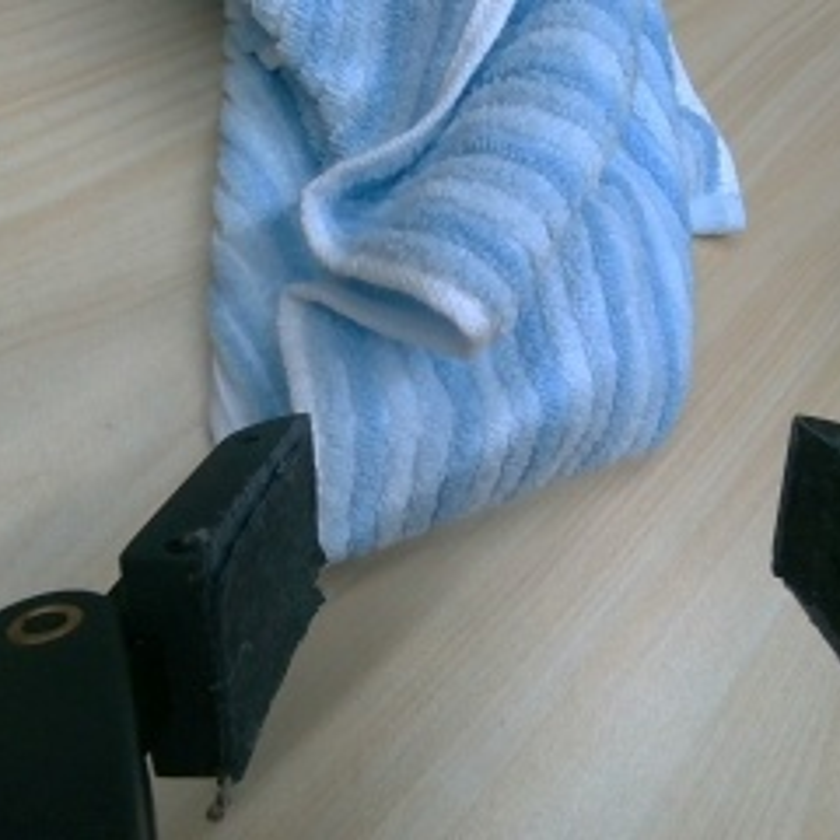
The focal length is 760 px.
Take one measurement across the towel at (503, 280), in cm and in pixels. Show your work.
Real size ≈ 10.6 cm
Opposite edges: (211, 280), (691, 280)
Size in pixels = 691 - 211 = 480 px
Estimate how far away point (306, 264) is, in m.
0.161
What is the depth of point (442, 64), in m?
0.150
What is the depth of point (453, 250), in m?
0.130
